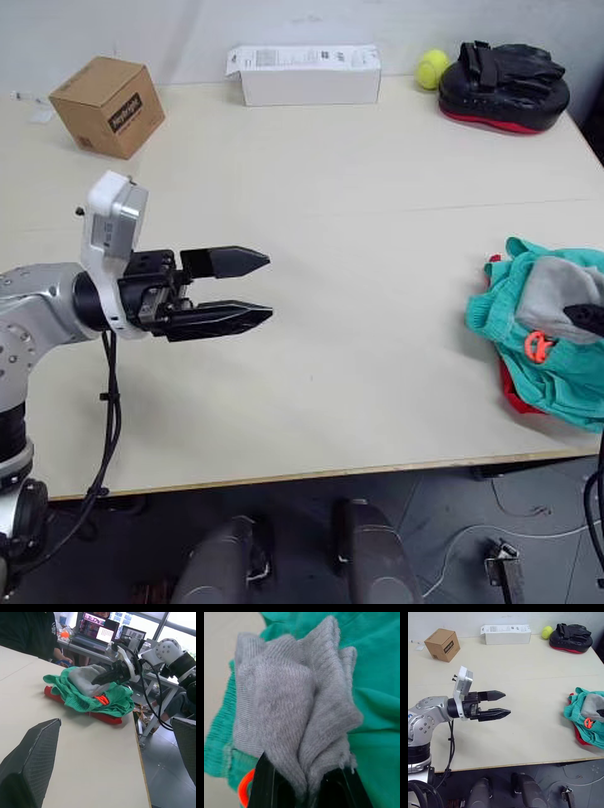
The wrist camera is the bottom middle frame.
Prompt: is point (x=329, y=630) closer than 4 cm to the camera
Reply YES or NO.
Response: NO

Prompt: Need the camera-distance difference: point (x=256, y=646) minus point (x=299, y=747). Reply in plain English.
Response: Estimated 2.0 cm.

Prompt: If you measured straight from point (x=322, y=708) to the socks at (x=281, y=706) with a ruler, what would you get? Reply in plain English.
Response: 1.7 cm or so.

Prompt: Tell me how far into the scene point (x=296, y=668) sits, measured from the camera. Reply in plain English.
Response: Close to 7.6 cm.

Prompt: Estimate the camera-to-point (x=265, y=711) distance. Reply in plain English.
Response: 6.4 cm or so.

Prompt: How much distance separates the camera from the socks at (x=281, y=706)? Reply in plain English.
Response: Close to 6.4 cm.

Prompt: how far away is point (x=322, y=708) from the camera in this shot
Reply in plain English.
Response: Roughly 6.5 cm.

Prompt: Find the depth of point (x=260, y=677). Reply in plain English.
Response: The depth is 7.2 cm.

